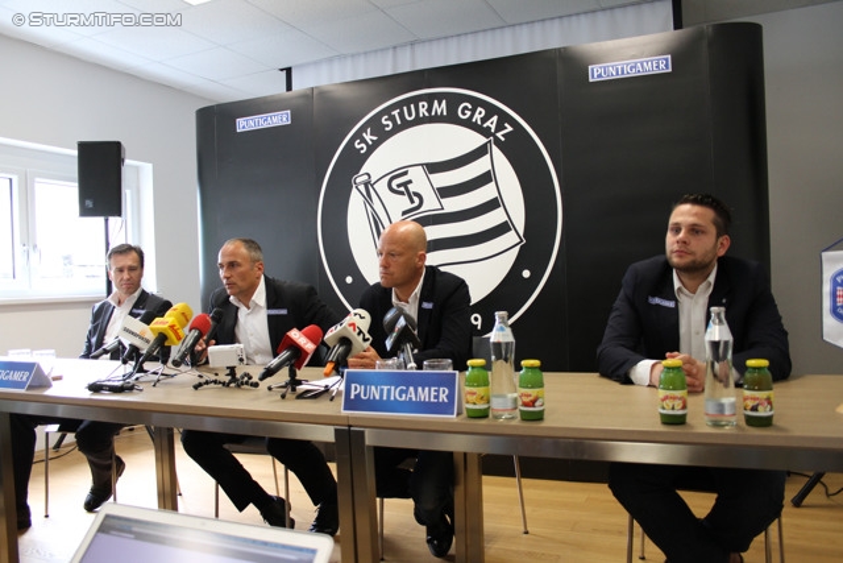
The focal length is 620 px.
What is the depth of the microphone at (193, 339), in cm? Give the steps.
Edge pixels: (207, 313), (176, 367)
Actual size across the view: about 20.9 cm
Apparent size = sqrt((207 - 176)^2 + (367 - 313)^2) = 62 px
Distance = focal length * actual size / apparent size = 620 * 20.9 / 62 = 209.0 cm
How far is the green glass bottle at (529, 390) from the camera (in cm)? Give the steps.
Edge pixels: (531, 359), (531, 421)
Actual size across the view: about 13.2 cm
Apparent size = 421 - 359 = 62 px
Distance = focal length * actual size / apparent size = 620 * 13.2 / 62 = 132.0 cm
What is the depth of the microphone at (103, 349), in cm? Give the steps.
Edge pixels: (90, 359), (118, 337)
Actual size across the view: about 14.9 cm
Apparent size = sqrt((118 - 90)^2 + (359 - 337)^2) = 36 px
Distance = focal length * actual size / apparent size = 620 * 14.9 / 36 = 256.6 cm
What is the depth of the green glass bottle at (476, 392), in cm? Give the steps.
Edge pixels: (477, 358), (476, 418)
Actual size across the view: about 13.3 cm
Apparent size = sqrt((477 - 476)^2 + (418 - 358)^2) = 60 px
Distance = focal length * actual size / apparent size = 620 * 13.3 / 60 = 137.4 cm
